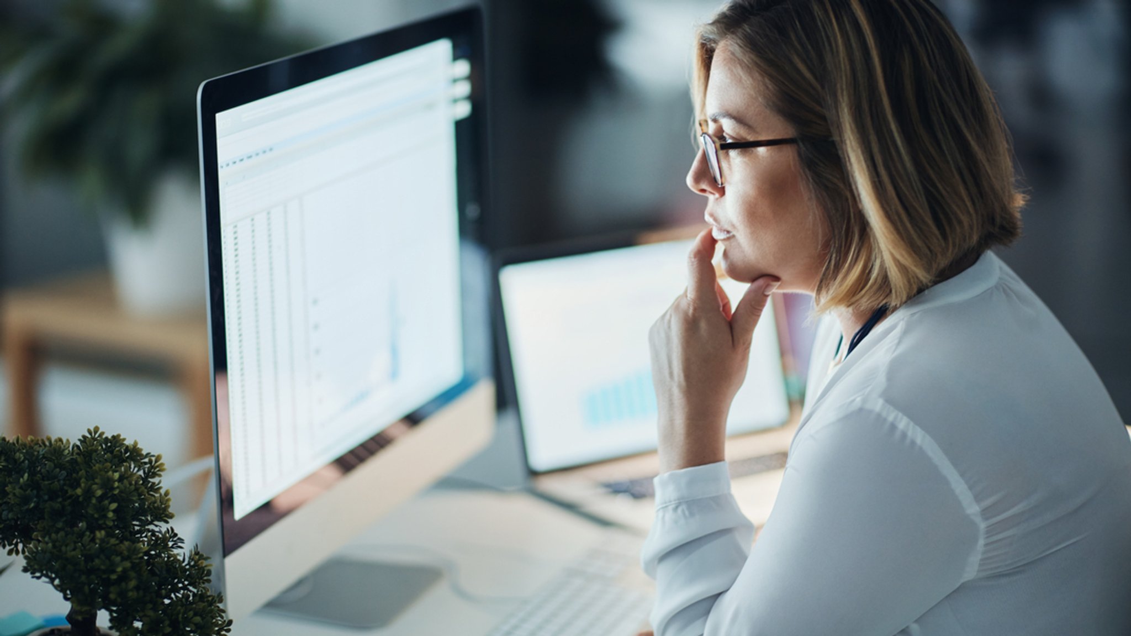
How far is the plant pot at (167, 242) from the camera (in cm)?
276.5
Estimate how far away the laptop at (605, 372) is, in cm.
190.7
